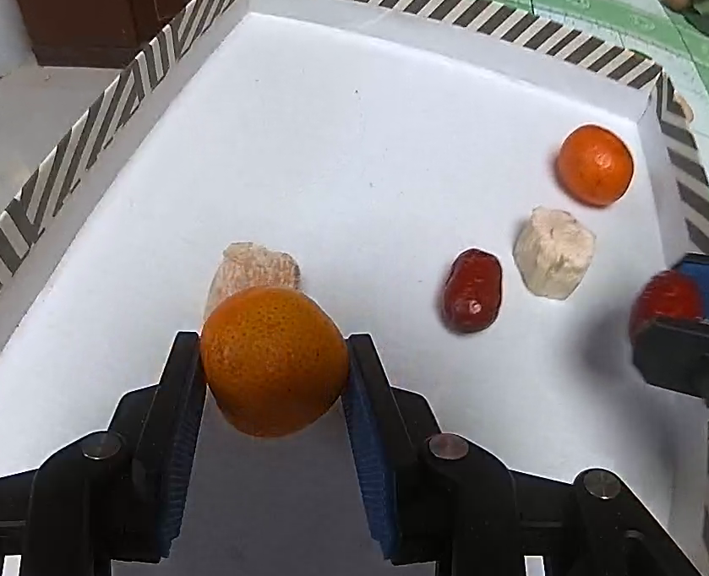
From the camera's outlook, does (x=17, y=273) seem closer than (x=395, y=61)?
Yes

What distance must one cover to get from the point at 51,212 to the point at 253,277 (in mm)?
68

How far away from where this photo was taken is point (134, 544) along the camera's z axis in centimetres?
6.6

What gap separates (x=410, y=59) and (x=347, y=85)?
4.2 cm

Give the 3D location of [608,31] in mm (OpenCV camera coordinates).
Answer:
(187, -171, 305)

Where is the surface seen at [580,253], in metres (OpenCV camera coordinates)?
(0.078, -0.010, 0.166)

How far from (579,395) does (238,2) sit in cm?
22.9

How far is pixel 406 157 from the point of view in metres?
0.201

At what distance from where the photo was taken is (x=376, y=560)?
12.5 centimetres

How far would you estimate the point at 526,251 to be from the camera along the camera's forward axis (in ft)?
0.565

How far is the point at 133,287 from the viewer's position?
155mm

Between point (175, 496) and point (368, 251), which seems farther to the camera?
point (368, 251)

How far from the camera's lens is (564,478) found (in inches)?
5.58

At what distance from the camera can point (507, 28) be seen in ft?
0.726

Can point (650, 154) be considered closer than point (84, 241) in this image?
No

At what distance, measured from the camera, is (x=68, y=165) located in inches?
5.54

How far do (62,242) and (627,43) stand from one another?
0.361m
